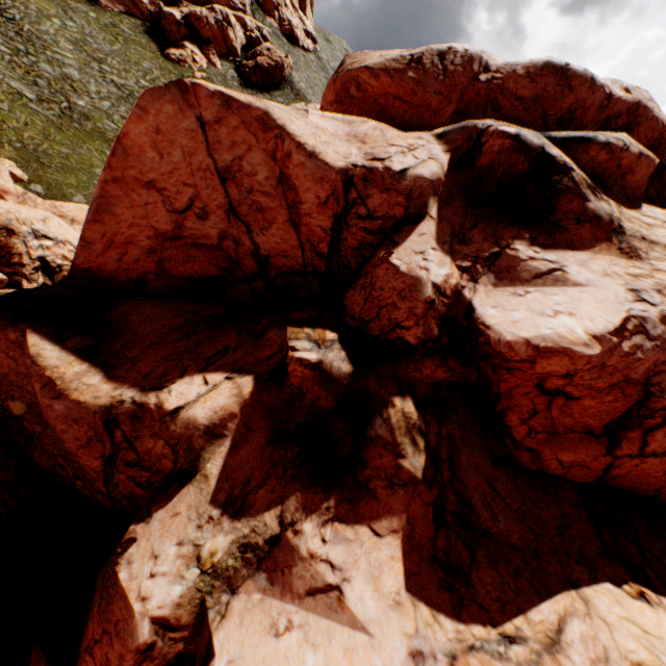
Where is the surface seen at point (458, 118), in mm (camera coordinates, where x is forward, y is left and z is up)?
(22672, -8537, 14630)

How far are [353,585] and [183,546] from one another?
6.07 m

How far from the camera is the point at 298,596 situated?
11.3 meters

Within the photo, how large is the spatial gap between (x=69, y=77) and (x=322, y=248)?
1515 inches

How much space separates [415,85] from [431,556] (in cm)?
2680

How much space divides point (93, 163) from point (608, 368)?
41823 millimetres

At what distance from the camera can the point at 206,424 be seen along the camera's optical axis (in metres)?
13.6

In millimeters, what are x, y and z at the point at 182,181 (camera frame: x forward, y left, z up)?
(18328, 8276, 8334)

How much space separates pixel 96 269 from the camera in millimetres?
18984

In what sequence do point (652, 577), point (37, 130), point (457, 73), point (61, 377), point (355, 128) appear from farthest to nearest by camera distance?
1. point (37, 130)
2. point (457, 73)
3. point (355, 128)
4. point (61, 377)
5. point (652, 577)

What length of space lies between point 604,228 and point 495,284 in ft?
21.3

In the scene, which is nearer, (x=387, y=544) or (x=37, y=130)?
(x=387, y=544)

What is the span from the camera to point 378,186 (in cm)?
1747

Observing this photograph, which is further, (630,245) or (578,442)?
(630,245)

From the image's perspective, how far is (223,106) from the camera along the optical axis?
696 inches

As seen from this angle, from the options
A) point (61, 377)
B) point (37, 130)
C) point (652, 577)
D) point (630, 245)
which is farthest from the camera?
point (37, 130)

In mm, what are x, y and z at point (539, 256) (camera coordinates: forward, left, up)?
(15859, -9838, 3643)

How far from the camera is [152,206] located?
18.6 metres

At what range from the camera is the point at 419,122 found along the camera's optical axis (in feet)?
77.2

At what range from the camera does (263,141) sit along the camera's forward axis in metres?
18.0

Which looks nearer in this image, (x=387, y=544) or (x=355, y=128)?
(x=387, y=544)

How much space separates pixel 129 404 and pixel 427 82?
26.0 metres

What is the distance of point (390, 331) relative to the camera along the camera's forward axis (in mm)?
15211
